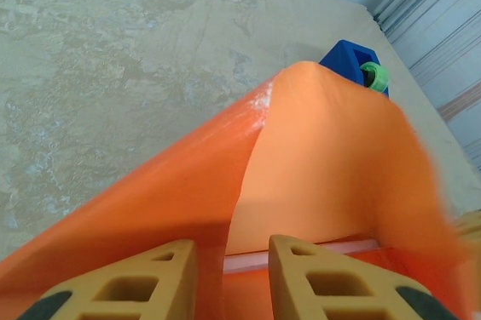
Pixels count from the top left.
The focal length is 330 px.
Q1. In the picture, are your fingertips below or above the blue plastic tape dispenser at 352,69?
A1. Below.

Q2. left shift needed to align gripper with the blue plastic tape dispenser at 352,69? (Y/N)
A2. N

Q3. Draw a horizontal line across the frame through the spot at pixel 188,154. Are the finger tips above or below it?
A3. Below.

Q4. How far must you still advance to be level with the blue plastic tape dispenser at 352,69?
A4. Approx. 31 centimetres.

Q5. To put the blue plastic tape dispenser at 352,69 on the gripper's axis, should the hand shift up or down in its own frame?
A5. Down.

